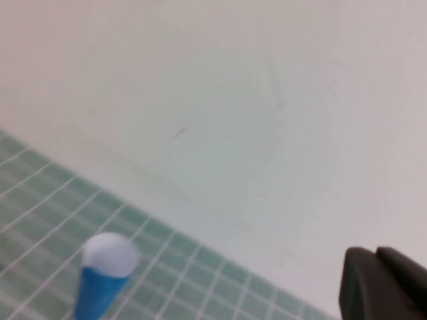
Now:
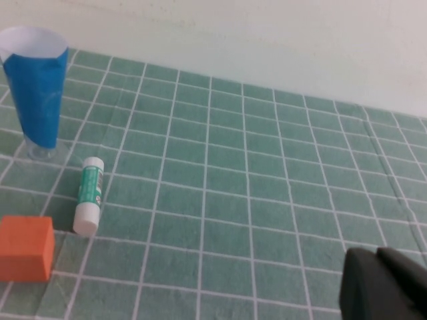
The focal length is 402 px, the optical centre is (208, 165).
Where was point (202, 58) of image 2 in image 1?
[246, 255]
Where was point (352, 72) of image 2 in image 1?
hidden
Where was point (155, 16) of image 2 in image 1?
[216, 212]
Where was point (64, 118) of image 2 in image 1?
hidden
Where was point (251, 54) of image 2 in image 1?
[291, 266]
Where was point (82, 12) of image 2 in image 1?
[158, 192]
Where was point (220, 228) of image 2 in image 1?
out of view
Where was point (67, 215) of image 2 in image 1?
out of view
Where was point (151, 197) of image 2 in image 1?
out of view
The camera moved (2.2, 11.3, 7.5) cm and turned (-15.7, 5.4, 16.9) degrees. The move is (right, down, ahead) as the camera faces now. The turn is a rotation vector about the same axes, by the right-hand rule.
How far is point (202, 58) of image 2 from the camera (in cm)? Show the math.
In image 1: (246, 255)
Lens distortion: small
With the camera's turn undone = (246, 255) rotated by (15.7, -5.4, -16.9) degrees = (216, 136)
Shift in y = 136 - 58 = 78 px
Pixels from centre = 136 - 165 = -29 px
Depth = (focal length · move down - pixels from centre · move ahead) / shift = (402 · 11.3 - (-29) · 7.5) / 78 = (4542.6 - (-217.5)) / 78 = 4760.1 / 78 = 61.0 cm
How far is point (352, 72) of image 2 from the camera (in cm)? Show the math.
In image 1: hidden, so can't triangulate
Estimated depth ≈ 62.3 cm
